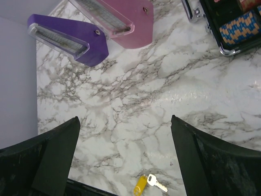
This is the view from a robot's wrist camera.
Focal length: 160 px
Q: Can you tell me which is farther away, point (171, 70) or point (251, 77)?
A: point (171, 70)
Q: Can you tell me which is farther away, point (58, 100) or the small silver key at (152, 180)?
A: point (58, 100)
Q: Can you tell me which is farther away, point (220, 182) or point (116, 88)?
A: point (116, 88)
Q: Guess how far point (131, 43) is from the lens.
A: 401 mm
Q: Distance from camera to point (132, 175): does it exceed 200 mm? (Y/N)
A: Y
